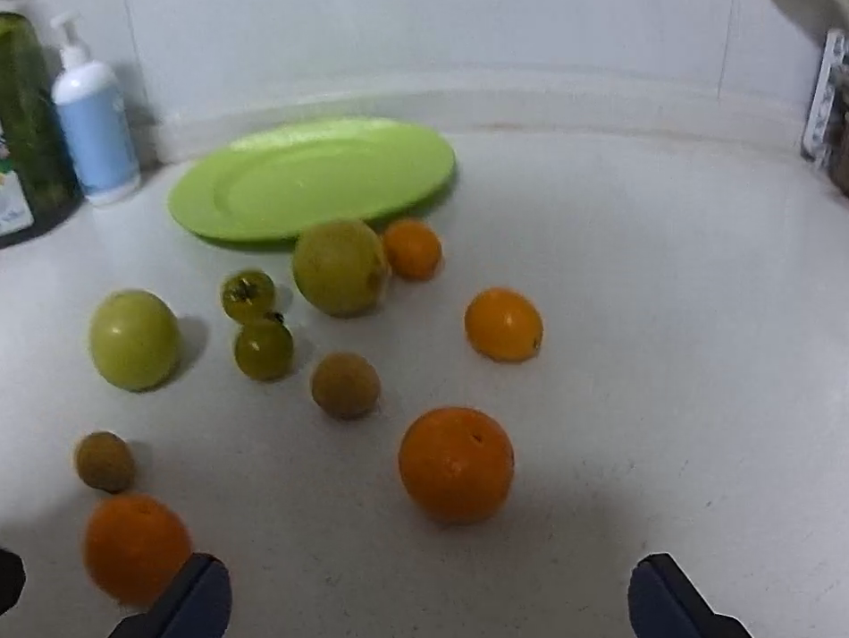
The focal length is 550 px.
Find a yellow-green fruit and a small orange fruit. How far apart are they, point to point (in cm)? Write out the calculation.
Yellow-green fruit: at (340, 263), depth ≈ 26.3 cm
Small orange fruit: at (454, 457), depth ≈ 18.5 cm
Difference across the image ≈ 10.1 cm
Depth difference = 26.3 - 18.5 = 7.8 cm
Distance = sqrt(difference across the image^2 + depth difference^2) = sqrt(10.1^2 + 7.8^2) = 12.8 cm
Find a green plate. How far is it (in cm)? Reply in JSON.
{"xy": [275, 182], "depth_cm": 40.8}
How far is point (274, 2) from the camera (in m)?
0.390
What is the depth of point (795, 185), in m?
0.438
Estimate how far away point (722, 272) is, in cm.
32.1
